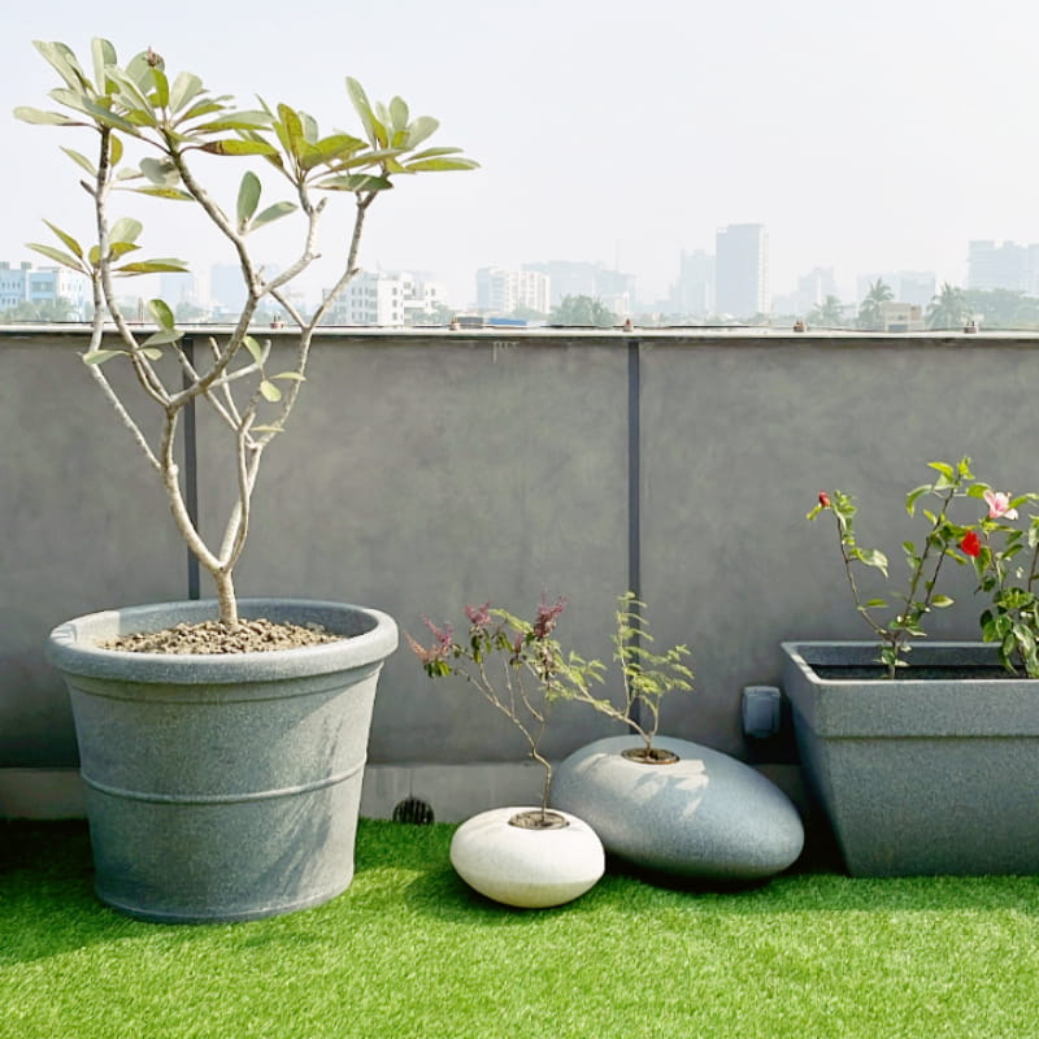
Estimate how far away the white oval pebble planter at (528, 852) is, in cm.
241.2
